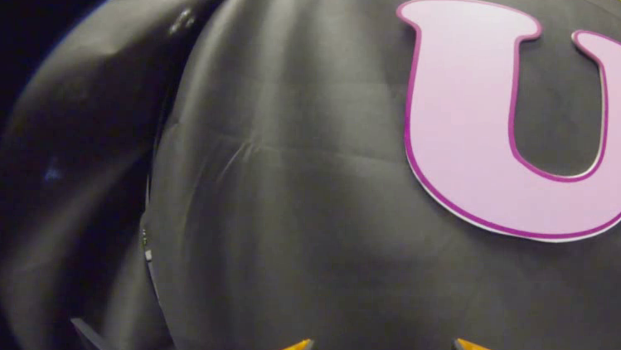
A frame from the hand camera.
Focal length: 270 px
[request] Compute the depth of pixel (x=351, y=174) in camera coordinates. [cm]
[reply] 28.0
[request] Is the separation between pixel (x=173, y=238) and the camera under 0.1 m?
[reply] Nope.
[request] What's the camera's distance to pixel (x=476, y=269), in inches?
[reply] 8.4
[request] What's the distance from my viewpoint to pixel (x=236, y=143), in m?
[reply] 0.307
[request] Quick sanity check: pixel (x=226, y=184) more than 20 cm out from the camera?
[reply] Yep.
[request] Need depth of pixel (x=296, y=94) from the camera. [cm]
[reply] 30.9
